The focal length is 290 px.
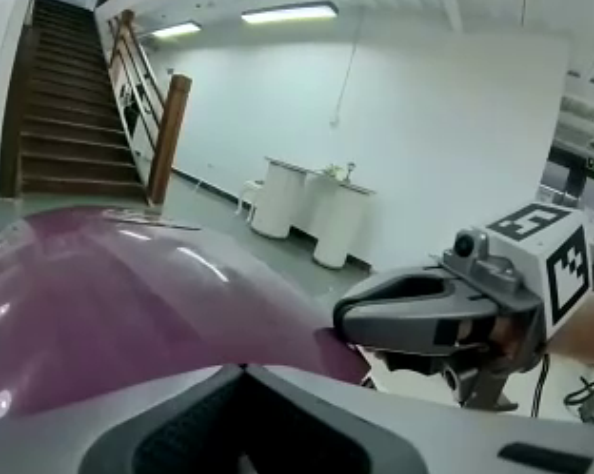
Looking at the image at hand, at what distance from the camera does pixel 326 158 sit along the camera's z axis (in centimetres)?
303.0

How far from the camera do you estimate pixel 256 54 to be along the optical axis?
131.98 inches

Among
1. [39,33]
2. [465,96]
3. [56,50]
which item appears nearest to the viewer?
[39,33]

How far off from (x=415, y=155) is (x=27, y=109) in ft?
12.655

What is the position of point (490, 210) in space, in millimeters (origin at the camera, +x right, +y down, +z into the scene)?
(1623, -206, 2273)

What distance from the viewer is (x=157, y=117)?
2620mm

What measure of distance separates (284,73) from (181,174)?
227.5 cm

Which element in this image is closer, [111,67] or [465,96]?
[465,96]

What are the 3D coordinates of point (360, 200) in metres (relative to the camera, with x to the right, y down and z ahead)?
(0.557, -0.310, 2.515)

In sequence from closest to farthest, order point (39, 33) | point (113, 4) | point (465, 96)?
1. point (39, 33)
2. point (465, 96)
3. point (113, 4)

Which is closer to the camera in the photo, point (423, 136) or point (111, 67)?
point (423, 136)

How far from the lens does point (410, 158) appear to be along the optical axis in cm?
258.9

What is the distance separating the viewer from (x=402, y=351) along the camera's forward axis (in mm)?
182

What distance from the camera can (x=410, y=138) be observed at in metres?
2.572

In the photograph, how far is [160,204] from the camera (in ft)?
8.659

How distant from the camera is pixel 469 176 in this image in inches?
92.15

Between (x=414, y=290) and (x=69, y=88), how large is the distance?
4.005m

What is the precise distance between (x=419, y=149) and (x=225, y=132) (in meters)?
2.499

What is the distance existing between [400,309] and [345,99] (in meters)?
3.072

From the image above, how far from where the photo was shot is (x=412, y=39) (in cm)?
242.6

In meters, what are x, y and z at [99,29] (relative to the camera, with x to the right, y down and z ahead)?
(-3.250, -3.652, 3.523)

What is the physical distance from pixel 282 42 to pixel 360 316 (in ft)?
12.603

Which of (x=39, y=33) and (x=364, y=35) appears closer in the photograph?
(x=39, y=33)
